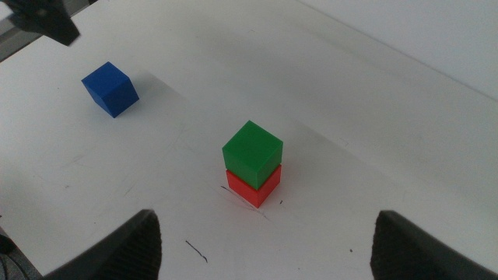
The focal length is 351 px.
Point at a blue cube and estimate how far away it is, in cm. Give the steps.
Pixel: (109, 89)
Opposite edges: (96, 70), (126, 109)
Apparent size = √((126 − 96)² + (109 − 70)²) = 49 px
True size ≈ 7.1 cm
Distance = focal length × true size / apparent size = 351 × 7.1 / 49 = 50.9 cm
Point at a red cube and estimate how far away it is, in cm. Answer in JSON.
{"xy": [253, 186], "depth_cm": 42.4}
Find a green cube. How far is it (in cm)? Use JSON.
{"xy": [250, 154], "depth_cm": 38.4}
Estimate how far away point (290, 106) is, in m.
0.545
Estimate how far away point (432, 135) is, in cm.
52.5
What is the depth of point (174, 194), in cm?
48.3
